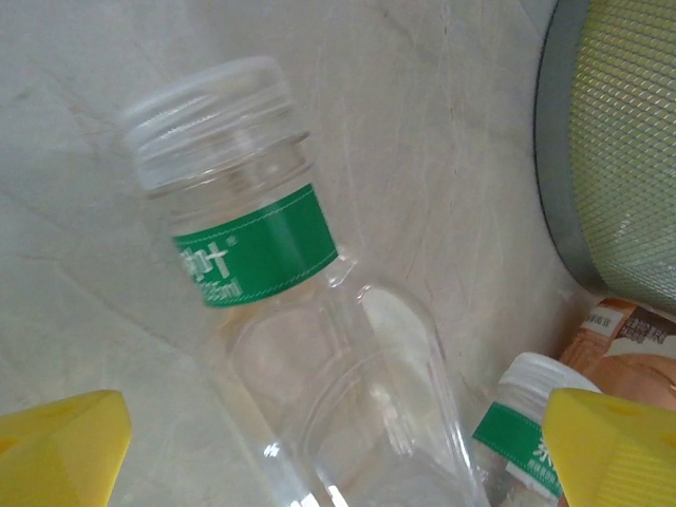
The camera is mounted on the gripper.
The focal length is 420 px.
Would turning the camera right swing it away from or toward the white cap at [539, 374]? toward
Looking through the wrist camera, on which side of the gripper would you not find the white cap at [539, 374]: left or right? left
